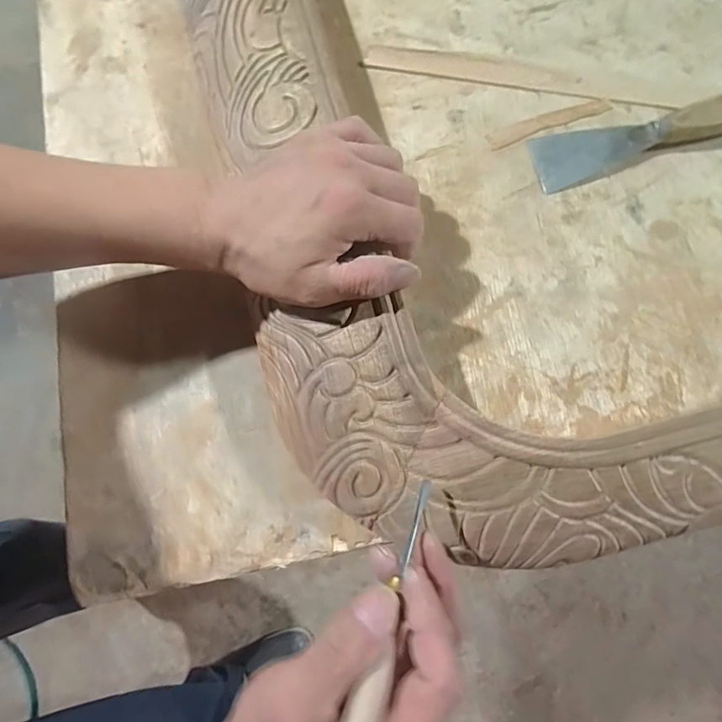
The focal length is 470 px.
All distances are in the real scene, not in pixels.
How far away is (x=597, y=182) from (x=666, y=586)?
3.571ft

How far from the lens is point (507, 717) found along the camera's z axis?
3.254 feet

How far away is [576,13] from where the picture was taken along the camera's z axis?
38.7 centimetres

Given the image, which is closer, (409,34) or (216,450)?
(216,450)

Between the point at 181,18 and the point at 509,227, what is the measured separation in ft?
1.055

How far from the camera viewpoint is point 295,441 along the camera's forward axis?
0.300 m

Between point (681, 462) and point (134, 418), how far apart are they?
33.7 centimetres

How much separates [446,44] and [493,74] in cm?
4.6

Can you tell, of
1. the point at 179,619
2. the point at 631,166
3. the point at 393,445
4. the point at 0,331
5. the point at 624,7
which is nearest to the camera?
the point at 393,445

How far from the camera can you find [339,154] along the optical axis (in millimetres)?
268

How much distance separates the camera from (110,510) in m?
0.302

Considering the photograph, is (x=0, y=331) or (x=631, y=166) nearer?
(x=631, y=166)

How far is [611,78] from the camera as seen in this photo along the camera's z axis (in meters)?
0.370

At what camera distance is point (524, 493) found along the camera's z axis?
0.255 meters

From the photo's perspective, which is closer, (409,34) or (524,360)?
(524,360)

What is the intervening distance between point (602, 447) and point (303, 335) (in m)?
0.185

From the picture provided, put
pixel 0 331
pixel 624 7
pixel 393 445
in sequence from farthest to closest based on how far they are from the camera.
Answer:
1. pixel 0 331
2. pixel 624 7
3. pixel 393 445

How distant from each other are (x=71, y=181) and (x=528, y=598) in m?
1.139

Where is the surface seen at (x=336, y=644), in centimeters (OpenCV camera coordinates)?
(-1.0, 11.7, 18.8)

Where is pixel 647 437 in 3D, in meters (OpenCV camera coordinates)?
(0.159, 0.043, 0.255)

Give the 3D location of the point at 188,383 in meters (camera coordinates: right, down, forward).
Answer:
(-0.117, 0.016, 0.321)

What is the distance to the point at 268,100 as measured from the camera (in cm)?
33.5

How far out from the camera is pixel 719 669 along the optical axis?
1.010m
